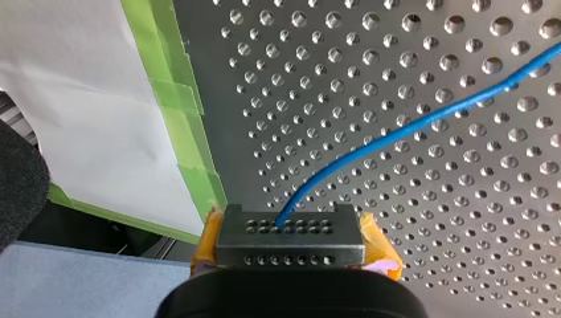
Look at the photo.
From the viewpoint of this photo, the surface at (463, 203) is 26.9 centimetres away.
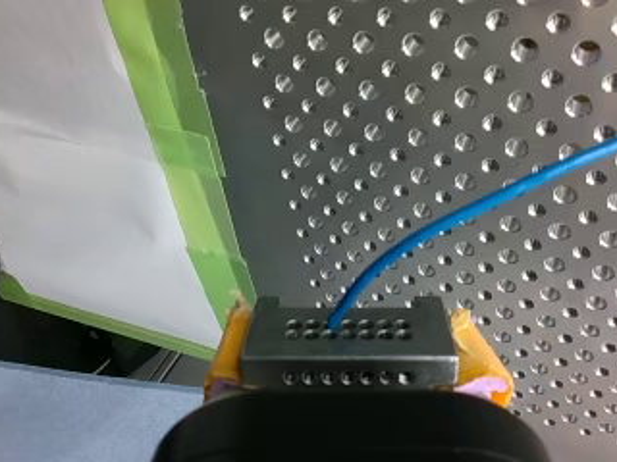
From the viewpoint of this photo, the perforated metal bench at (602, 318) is 26.7 centimetres away.
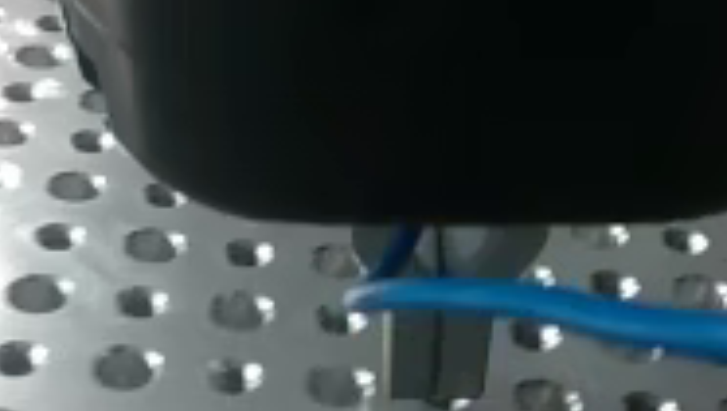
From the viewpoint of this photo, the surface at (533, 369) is 16.4 centimetres away.
